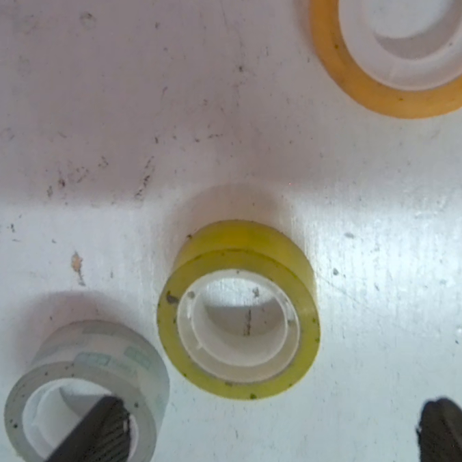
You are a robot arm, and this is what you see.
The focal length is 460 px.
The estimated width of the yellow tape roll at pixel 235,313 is 0.044 m.
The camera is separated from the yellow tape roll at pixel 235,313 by 0.148 m.
